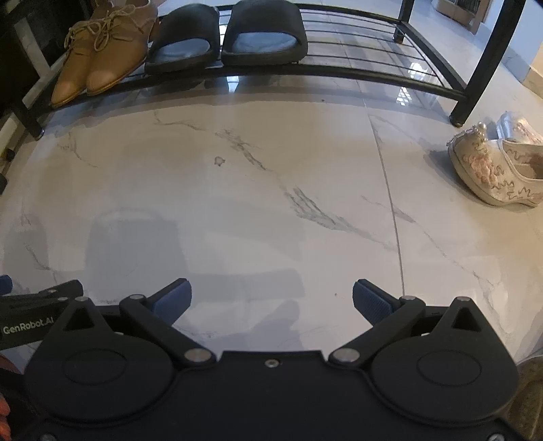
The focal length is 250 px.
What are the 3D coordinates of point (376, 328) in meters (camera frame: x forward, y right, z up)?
(0.066, 0.032, -0.032)

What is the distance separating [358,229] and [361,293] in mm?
119

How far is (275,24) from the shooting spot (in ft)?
0.81

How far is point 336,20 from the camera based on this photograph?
462 mm

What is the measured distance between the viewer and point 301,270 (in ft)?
0.69

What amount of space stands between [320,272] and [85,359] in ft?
0.62

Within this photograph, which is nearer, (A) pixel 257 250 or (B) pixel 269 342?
(B) pixel 269 342

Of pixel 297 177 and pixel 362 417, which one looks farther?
pixel 297 177

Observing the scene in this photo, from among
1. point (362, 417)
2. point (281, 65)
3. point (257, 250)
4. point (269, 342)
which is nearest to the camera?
point (362, 417)

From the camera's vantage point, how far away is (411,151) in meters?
0.27

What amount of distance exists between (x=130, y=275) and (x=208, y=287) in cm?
8.0

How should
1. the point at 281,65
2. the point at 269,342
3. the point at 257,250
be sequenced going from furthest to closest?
the point at 281,65 → the point at 257,250 → the point at 269,342

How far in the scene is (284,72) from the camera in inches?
10.32

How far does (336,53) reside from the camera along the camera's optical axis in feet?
1.22

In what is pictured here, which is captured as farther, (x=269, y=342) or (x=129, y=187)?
(x=129, y=187)

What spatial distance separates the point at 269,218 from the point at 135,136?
0.702ft

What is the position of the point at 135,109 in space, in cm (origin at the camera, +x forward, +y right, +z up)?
(31.3, -20.3, 16.6)

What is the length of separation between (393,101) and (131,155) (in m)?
0.37

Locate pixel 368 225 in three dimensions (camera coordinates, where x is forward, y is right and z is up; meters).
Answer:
(0.228, 0.092, -0.004)

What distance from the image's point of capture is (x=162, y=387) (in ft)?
0.14

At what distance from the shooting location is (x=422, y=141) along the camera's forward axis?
27.8 centimetres

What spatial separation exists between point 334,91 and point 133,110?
0.30m

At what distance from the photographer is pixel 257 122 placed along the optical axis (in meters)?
0.29
